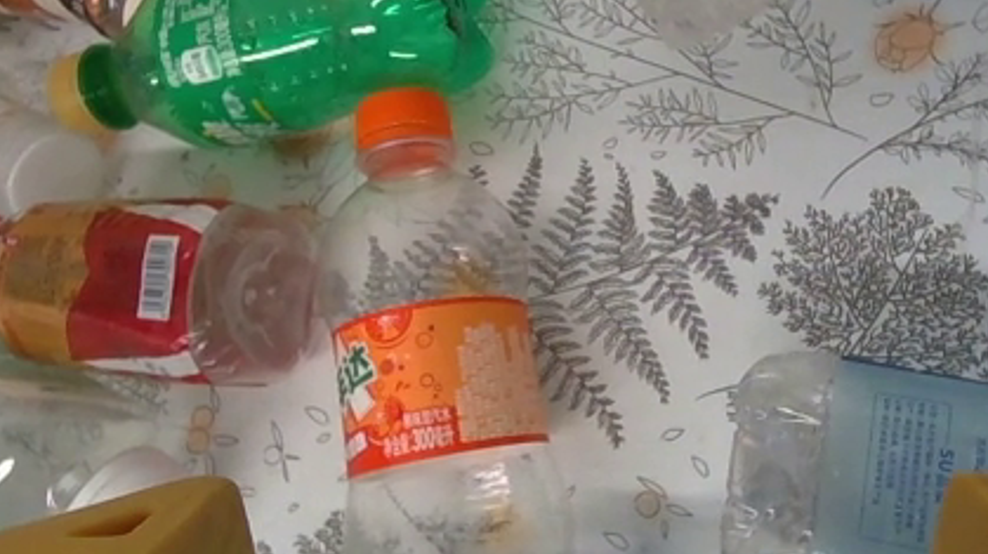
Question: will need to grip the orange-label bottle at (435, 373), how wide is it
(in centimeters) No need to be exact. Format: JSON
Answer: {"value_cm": 5}

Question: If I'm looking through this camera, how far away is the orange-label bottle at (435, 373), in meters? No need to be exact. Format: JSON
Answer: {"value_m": 0.25}

